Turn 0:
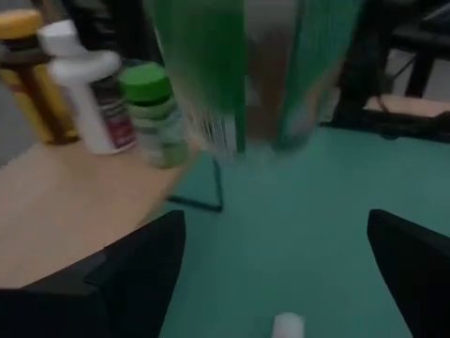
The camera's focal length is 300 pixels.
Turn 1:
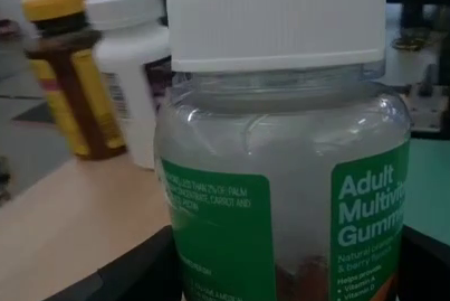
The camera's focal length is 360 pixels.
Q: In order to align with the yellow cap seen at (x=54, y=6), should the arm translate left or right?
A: left
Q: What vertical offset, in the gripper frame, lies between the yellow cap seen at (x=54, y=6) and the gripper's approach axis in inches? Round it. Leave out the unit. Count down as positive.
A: -3
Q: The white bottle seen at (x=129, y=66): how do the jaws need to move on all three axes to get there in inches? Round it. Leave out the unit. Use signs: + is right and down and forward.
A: (-4, -2, 7)
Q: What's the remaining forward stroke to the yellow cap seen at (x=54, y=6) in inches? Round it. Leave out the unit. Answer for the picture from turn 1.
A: 8
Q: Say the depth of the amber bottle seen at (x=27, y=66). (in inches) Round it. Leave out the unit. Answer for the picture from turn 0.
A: 12
